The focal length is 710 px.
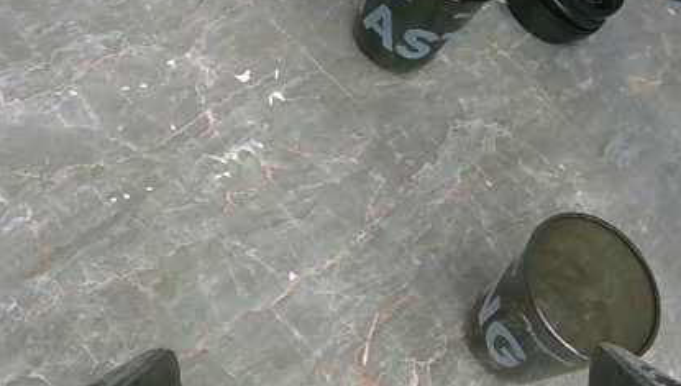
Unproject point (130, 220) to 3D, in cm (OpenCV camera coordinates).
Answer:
(-11.7, 1.6, 40.5)

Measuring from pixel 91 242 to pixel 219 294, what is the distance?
0.241 feet

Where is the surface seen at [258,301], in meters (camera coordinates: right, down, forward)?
(-0.047, 0.062, 0.407)

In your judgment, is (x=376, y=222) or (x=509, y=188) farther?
(x=509, y=188)

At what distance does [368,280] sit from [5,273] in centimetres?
19.9

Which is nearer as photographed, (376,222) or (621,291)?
(621,291)

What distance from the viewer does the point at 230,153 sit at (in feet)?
1.470

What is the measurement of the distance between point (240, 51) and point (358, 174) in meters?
0.114

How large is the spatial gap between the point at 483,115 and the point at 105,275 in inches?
11.65

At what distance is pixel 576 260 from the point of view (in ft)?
1.228

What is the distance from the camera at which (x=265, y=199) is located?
44.0 cm

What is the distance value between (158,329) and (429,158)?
22.1cm

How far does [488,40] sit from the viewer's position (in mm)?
579

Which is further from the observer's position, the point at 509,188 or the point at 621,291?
the point at 509,188

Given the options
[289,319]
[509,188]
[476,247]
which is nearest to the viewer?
[289,319]

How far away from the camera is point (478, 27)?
582 mm

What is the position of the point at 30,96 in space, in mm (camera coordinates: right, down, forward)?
(-175, -54, 423)

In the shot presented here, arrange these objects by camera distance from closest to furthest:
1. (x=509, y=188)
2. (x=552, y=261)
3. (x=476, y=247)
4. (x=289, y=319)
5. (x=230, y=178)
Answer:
1. (x=552, y=261)
2. (x=289, y=319)
3. (x=230, y=178)
4. (x=476, y=247)
5. (x=509, y=188)

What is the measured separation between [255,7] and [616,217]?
12.12 inches

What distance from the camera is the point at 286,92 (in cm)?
48.5

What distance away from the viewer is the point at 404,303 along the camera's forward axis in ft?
1.433

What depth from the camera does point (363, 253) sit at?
445mm

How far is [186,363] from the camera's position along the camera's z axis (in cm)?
37.6
